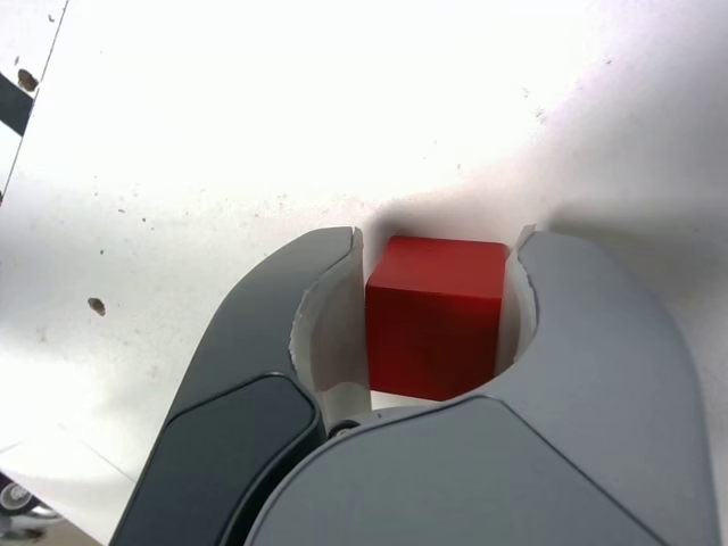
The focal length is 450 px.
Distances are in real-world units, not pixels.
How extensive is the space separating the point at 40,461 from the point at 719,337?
0.401 meters

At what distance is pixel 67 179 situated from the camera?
190mm

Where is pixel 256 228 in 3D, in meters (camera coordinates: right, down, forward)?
(-0.041, -0.018, 0.176)

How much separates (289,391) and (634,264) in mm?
126

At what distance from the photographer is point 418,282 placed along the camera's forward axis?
125 millimetres

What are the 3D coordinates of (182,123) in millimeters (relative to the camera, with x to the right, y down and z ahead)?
(-66, -56, 164)

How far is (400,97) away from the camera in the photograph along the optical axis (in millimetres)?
140

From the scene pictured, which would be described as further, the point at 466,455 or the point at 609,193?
the point at 609,193

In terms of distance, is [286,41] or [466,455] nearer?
[466,455]

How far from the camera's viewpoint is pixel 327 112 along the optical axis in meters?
0.148

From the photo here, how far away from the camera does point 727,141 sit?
123mm

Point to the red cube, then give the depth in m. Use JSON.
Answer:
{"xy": [436, 316], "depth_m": 0.122}

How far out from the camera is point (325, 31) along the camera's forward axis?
0.137 metres

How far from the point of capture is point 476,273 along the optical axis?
130 millimetres

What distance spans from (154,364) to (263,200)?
12.1cm

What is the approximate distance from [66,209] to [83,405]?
0.133m

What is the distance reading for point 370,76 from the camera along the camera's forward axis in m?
0.139

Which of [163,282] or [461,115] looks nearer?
[461,115]
